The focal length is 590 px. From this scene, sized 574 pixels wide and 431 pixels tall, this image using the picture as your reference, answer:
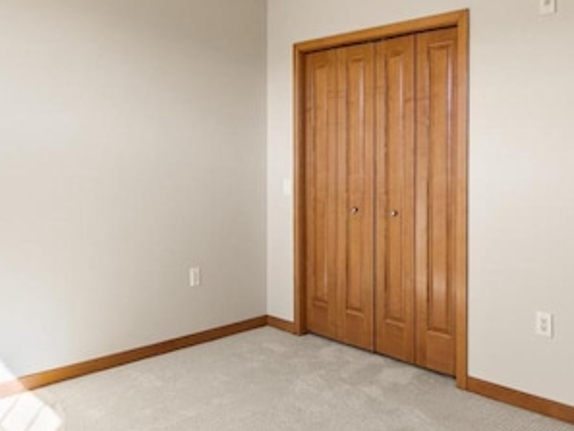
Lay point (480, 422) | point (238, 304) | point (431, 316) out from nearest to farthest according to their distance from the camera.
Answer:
point (480, 422)
point (431, 316)
point (238, 304)

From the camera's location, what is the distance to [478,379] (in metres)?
3.31

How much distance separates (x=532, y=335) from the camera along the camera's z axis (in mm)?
3103

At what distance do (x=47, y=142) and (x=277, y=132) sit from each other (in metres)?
1.70

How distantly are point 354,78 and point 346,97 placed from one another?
0.14 m

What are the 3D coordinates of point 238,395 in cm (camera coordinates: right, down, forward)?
(-26, 93, 320)

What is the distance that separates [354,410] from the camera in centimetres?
305

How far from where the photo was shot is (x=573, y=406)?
2.98 meters

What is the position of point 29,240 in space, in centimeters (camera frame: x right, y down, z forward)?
(-138, 13, 312)

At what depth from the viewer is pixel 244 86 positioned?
163 inches

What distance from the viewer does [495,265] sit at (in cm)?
320

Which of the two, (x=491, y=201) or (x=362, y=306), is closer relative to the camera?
(x=491, y=201)

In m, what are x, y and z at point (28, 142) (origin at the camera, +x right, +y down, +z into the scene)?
(-1.38, -0.39, 3.06)

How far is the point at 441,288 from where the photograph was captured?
11.5ft

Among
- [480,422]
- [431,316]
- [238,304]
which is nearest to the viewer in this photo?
[480,422]

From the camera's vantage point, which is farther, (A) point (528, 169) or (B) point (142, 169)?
(B) point (142, 169)

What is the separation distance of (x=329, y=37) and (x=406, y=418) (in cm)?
233

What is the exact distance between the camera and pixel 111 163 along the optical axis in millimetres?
3433

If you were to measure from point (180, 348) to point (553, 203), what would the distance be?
2374 millimetres

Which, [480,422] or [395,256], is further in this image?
[395,256]

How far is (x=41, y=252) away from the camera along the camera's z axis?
3.18 m

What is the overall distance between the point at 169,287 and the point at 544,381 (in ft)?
7.12

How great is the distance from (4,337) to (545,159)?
288 cm
